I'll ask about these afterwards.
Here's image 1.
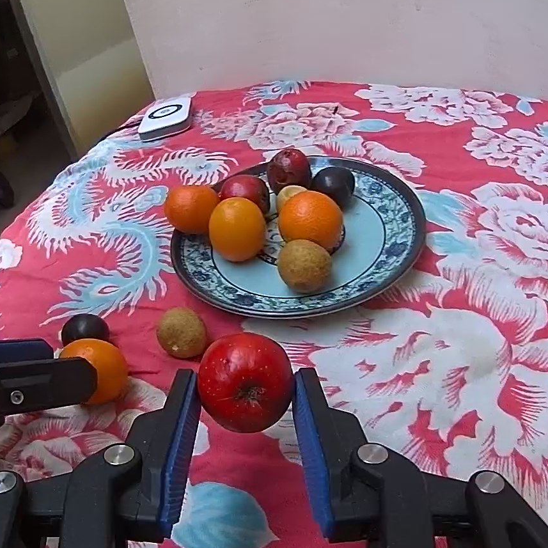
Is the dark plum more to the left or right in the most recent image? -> left
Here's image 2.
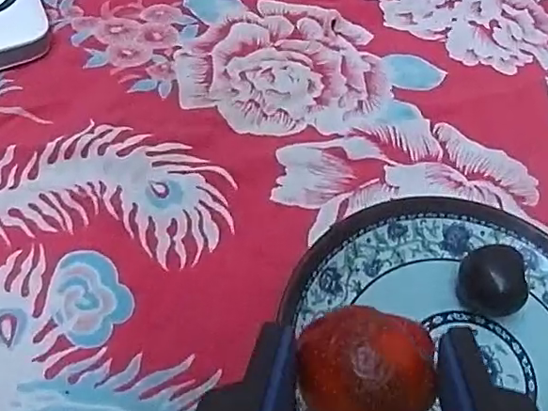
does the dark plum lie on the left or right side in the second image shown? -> right
